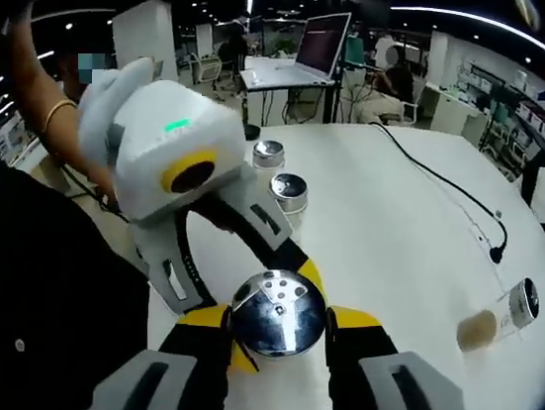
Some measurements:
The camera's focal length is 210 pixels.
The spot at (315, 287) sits 4.5 in from the camera.
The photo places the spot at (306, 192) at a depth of 9.0 in.
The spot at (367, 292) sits 8.8 in from the camera.
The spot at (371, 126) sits 23.2 in from the camera.
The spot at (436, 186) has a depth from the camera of 14.8 in.
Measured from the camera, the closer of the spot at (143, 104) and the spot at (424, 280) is the spot at (143, 104).
